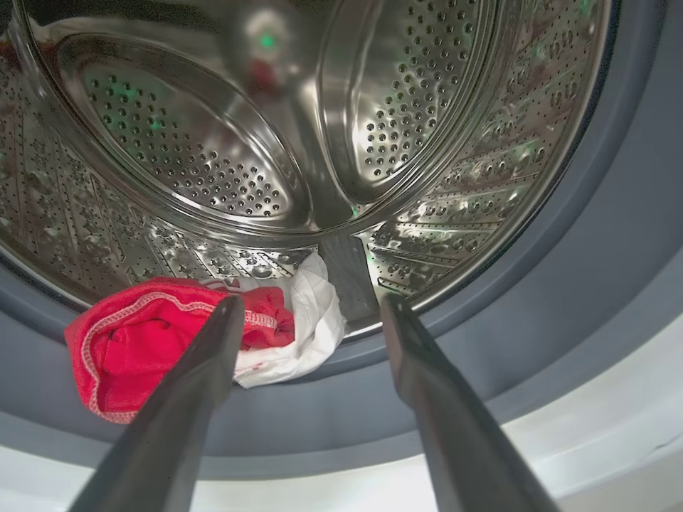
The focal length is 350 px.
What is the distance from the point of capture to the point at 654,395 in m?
0.17

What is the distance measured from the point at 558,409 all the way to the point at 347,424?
110 millimetres

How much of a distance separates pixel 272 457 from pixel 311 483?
0.05 metres

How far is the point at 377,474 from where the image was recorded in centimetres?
22.0

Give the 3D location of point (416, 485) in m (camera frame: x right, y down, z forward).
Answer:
(0.049, 0.149, 0.229)

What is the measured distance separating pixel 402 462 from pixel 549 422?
0.09 meters

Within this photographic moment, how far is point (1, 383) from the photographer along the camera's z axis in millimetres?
155

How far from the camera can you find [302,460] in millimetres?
195

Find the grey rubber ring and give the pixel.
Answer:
(568,284)

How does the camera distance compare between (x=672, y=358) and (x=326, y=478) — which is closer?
(x=672, y=358)

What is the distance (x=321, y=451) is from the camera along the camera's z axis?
0.631 feet

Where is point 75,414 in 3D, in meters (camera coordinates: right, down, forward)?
(-0.144, 0.087, 0.175)

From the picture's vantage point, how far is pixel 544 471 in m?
0.21

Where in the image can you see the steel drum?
(176, 142)

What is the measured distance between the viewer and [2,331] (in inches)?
6.50

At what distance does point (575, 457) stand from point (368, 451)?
0.12 m

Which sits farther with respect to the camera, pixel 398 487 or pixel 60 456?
pixel 398 487

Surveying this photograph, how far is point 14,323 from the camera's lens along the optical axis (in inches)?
6.77
